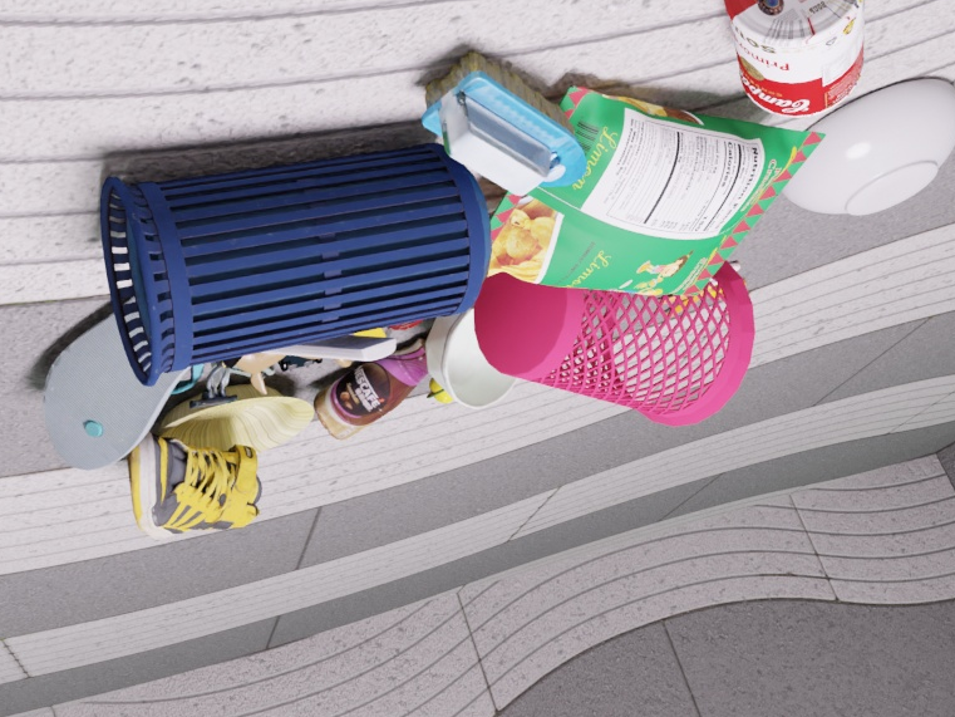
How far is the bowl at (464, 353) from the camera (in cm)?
115.5
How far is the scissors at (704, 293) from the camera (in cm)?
134.6
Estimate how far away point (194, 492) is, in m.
1.105
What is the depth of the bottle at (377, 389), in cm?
121.8
